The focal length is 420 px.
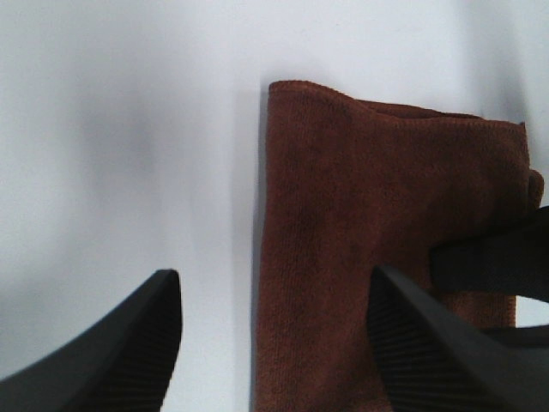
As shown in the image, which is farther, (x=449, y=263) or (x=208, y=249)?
(x=449, y=263)

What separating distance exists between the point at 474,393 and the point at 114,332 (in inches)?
2.54

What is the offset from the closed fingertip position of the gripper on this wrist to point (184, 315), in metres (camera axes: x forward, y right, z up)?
(0.073, -0.040, -0.027)

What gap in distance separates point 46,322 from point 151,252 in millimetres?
48

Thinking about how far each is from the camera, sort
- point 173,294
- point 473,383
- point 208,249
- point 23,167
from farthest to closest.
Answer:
point 208,249
point 23,167
point 173,294
point 473,383

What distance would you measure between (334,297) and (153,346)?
0.132 m

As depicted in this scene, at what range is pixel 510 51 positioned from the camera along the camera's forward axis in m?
0.287

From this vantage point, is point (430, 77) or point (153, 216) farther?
point (430, 77)

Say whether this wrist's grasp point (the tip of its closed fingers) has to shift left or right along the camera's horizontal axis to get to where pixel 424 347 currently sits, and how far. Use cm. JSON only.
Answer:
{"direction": "right", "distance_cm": 3.0}

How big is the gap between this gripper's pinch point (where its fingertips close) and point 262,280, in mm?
85

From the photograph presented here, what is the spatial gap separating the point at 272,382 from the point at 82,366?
146mm

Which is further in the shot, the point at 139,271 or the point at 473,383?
the point at 139,271

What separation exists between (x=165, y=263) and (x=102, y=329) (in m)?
0.108

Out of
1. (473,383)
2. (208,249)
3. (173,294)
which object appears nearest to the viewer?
(473,383)

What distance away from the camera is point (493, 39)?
0.282m

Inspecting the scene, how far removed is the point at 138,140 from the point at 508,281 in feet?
0.606

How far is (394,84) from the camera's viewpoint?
0.811 ft

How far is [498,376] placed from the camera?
0.068 m

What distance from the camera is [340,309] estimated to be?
0.706 feet

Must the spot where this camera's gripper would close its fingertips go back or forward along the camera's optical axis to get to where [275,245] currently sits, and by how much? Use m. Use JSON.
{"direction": "forward", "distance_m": 0.082}

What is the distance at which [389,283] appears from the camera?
0.104 meters

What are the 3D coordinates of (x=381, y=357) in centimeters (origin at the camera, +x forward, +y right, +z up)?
(11.0, 2.8, -4.4)

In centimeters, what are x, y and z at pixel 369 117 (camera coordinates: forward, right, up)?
(22.3, 5.1, 3.7)

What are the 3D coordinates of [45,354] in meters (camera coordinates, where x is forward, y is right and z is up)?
(0.171, -0.091, -0.067)

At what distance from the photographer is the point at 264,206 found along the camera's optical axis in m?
0.212

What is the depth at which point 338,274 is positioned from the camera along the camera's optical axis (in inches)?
8.46

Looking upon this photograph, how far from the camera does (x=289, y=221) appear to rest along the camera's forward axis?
20.3 cm
